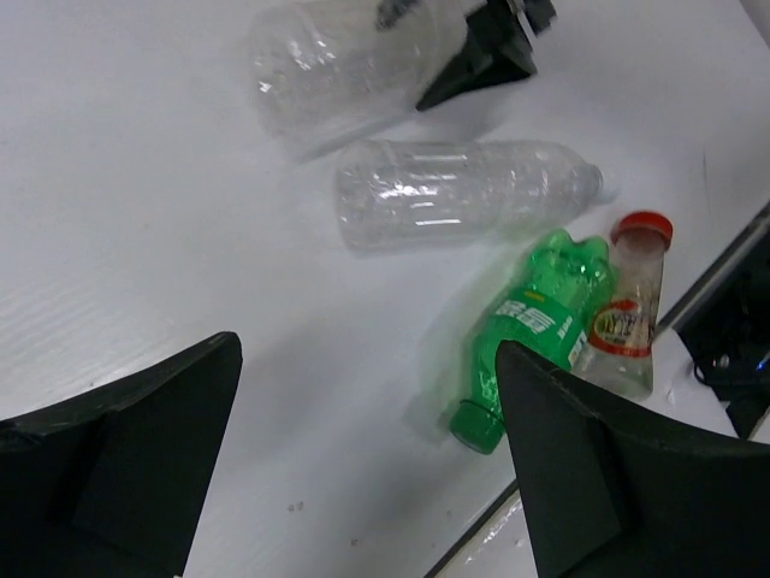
**Question:** Quick one: the green bottle relative to the gripper fingertips, in cm, axes x right, y down, z forward?
**Answer:** (10.3, -0.5, 13.3)

